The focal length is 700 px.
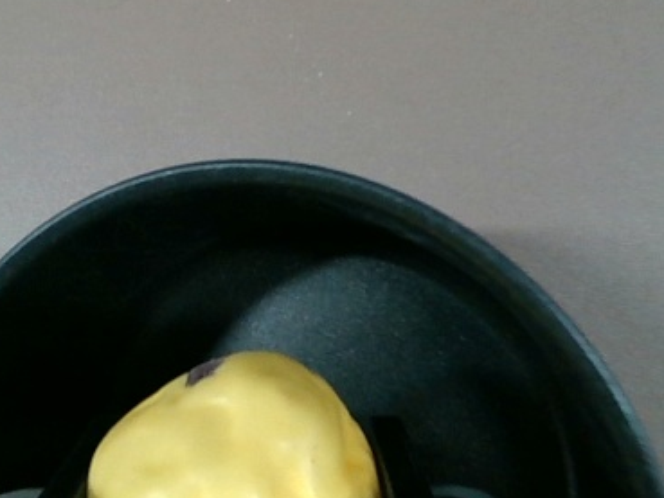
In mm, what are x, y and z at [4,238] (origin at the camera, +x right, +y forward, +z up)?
(-125, 258, 4)

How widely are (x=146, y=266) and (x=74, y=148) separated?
74 mm

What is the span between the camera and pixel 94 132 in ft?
0.833

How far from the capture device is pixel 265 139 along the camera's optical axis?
238 millimetres

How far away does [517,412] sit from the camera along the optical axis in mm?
219

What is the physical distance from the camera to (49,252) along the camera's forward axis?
0.175m

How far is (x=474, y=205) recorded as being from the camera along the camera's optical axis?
22.1 cm

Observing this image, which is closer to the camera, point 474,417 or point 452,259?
point 452,259

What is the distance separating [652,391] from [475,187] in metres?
0.077

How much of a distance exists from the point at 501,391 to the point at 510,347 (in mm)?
15

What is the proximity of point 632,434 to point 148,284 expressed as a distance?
0.466 feet

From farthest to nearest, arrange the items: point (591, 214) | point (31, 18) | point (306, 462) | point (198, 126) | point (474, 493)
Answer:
point (31, 18)
point (198, 126)
point (591, 214)
point (474, 493)
point (306, 462)

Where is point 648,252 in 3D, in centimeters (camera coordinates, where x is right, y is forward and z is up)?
(9.3, 20.9, -0.1)

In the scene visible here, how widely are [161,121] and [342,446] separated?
0.151 meters

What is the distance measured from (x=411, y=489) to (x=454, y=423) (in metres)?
0.105

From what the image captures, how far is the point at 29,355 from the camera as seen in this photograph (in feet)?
0.662

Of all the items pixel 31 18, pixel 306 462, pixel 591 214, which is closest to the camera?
pixel 306 462

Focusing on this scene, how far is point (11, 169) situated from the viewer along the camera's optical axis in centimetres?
26.0

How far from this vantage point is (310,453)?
137mm

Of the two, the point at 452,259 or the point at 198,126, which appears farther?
the point at 198,126

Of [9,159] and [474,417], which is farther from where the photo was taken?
[9,159]

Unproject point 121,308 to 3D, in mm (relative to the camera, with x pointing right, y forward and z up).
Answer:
(-69, 225, -19)

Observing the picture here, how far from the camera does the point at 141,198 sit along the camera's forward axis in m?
0.153
